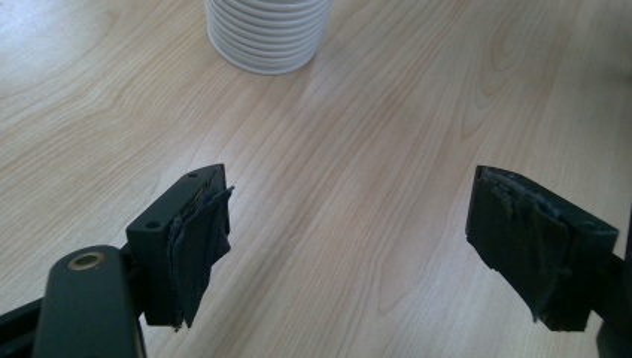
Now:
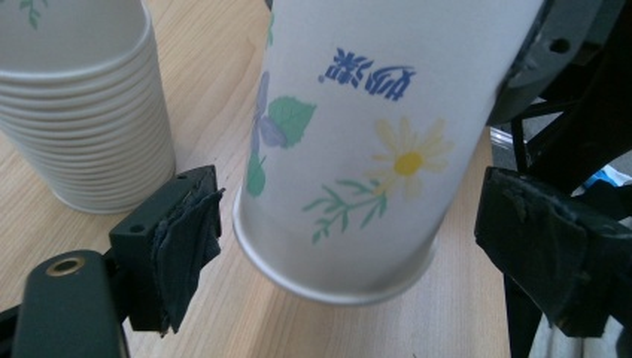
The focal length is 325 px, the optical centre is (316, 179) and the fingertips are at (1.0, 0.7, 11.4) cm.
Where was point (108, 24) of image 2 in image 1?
out of view
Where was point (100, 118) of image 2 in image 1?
out of view
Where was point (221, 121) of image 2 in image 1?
[364, 15]
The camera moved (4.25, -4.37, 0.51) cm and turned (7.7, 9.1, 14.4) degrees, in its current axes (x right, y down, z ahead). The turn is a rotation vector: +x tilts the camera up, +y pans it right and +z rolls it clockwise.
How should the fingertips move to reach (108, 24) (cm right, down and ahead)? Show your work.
Same point in image 1: out of view, so can't triangulate
Depth ≈ 11.4 cm
Right of the camera = (x - centre x) × depth / focal length = (108 - 316) × 11.4 / 325 = -7.3 cm
Down from the camera = (y - centre y) × depth / focal length = (24 - 179) × 11.4 / 325 = -5.4 cm
From the fingertips = (right, down, depth) - fingertips = (-7.3, -5.4, 11.4) - (1.0, 0.7, 11.4) = (-8.3, -6.1, 0.0) cm
If I closed now, would that point be between the fingertips? no
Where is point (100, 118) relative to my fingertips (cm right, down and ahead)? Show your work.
Same point in image 1: out of view, so can't triangulate
Depth ≈ 13.5 cm
Right of the camera = (x - centre x) × depth / focal length = (100 - 316) × 13.5 / 325 = -9.0 cm
Down from the camera = (y - centre y) × depth / focal length = (118 - 179) × 13.5 / 325 = -2.5 cm
From the fingertips = (right, down, depth) - fingertips = (-9.0, -2.5, 13.5) - (1.0, 0.7, 11.4) = (-10.0, -3.2, 2.1) cm
If I closed now, would that point be between the fingertips? no
